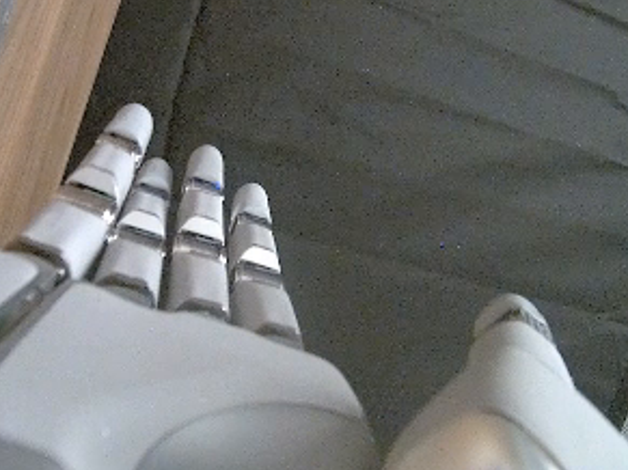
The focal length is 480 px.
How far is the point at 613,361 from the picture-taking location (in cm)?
78.7

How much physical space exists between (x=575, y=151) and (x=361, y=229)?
32.1 cm

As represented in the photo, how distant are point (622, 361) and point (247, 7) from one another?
0.730 metres

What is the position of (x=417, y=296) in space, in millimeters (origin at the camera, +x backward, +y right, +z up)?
(-684, 138, -76)

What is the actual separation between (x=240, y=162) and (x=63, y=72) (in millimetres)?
232

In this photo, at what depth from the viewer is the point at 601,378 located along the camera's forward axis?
787mm

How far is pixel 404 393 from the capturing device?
70.9 cm

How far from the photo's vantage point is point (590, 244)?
0.737 metres

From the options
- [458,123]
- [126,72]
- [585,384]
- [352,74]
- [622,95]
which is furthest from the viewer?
[585,384]

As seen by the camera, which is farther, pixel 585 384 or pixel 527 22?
pixel 585 384

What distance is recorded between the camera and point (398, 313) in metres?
0.682

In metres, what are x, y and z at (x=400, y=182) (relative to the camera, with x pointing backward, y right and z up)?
(-0.645, 0.111, 0.066)

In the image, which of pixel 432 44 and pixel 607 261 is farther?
pixel 607 261

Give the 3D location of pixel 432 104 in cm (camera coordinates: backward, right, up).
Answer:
(-63.6, 15.2, 16.0)

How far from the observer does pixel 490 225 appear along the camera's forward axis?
0.691 metres

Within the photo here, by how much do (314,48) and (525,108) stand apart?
30.2 cm

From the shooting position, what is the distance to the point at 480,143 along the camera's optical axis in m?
0.663

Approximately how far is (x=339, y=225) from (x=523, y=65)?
12.41 inches

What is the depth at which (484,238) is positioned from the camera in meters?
0.692

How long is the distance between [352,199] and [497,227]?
213 millimetres

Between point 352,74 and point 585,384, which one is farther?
point 585,384

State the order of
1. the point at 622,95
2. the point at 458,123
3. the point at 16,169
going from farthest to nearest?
1. the point at 622,95
2. the point at 458,123
3. the point at 16,169

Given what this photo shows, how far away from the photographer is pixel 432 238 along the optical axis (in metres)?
0.673
